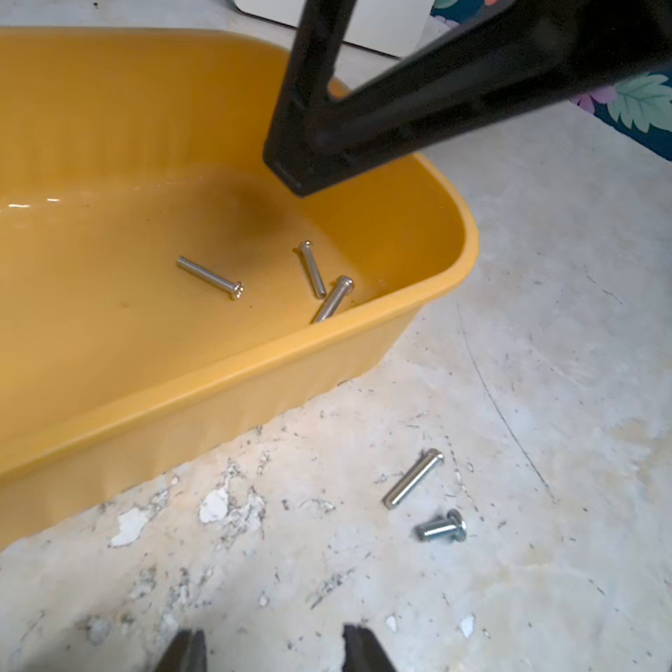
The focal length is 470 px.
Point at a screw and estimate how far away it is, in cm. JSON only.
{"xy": [188, 265], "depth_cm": 21.4}
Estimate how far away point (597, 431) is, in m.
0.232
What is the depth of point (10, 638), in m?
0.130
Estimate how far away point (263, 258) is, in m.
0.233
